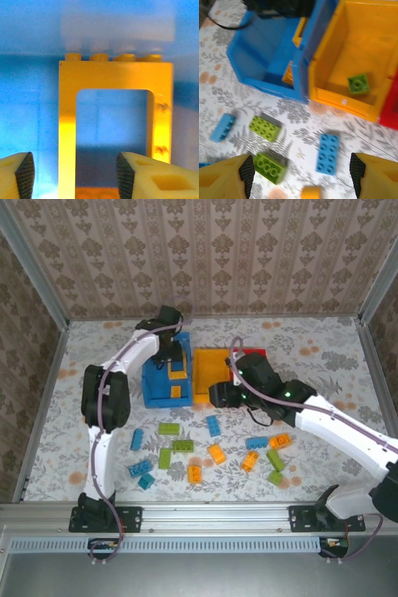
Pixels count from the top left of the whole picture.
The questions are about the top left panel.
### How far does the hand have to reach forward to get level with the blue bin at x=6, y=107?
~5.6 cm

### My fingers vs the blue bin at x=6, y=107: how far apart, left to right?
Left: 4.8 cm

